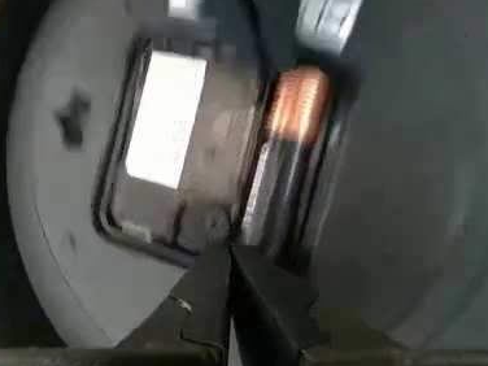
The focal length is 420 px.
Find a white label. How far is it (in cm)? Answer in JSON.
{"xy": [170, 97], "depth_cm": 13.3}
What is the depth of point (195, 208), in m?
0.129
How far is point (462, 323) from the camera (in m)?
0.112
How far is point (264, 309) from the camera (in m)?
0.074
